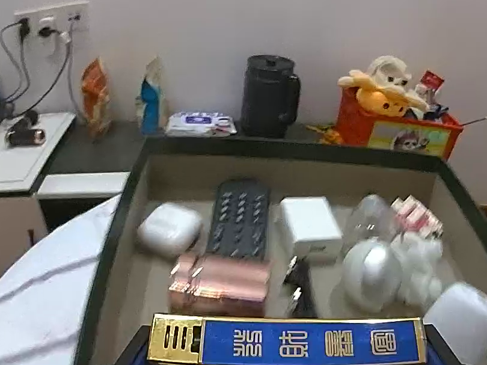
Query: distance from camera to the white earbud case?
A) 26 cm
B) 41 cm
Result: A
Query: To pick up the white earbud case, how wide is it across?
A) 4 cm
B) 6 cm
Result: A
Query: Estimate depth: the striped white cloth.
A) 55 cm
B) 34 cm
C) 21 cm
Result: C
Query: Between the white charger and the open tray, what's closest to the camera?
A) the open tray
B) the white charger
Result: A
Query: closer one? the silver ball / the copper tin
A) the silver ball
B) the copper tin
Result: B
